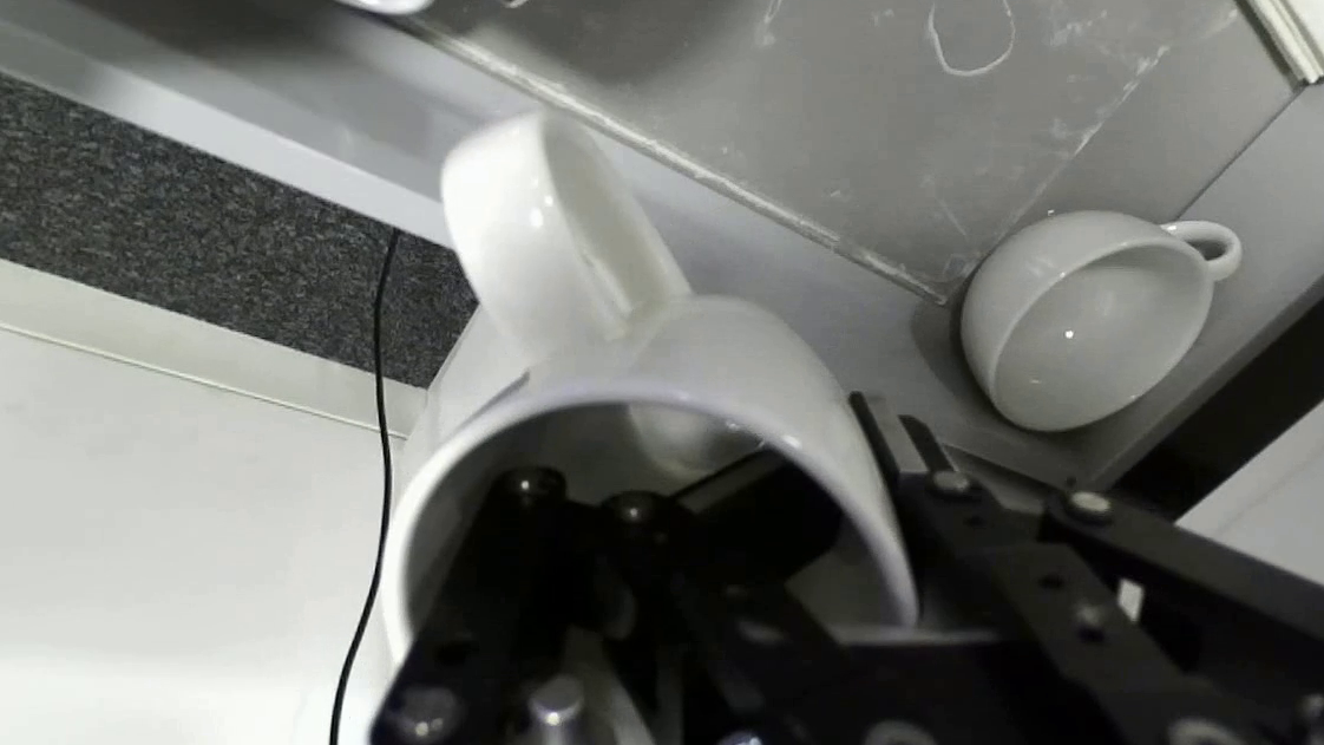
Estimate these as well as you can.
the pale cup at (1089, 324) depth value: 36.6 cm
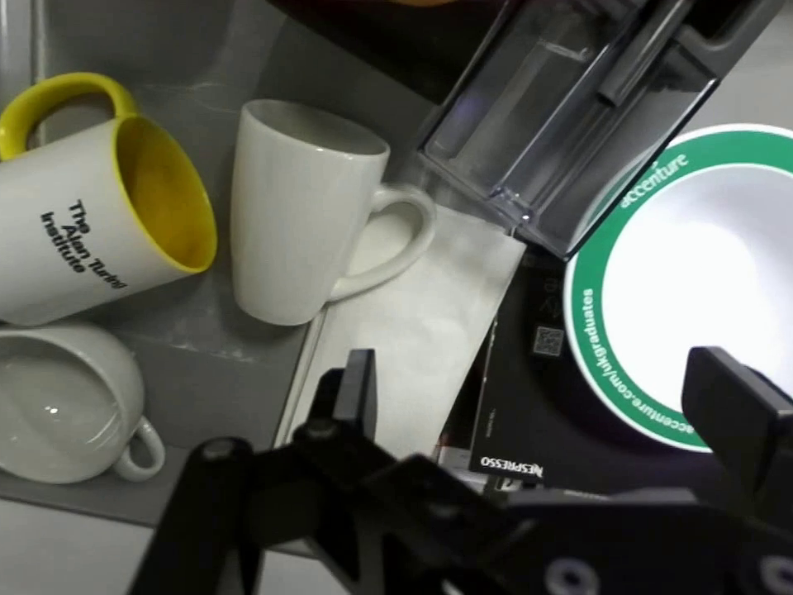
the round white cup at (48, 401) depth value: 34.6 cm
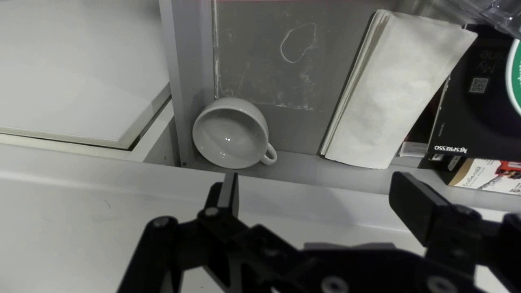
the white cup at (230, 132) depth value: 38.6 cm
